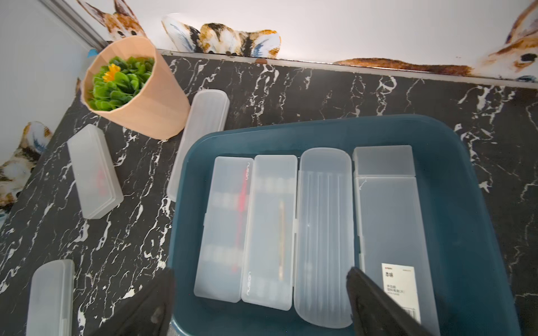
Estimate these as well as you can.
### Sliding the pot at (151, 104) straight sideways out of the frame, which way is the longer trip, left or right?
Right

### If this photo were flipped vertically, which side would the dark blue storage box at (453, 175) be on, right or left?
Right

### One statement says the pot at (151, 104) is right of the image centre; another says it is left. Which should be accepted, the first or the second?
The second

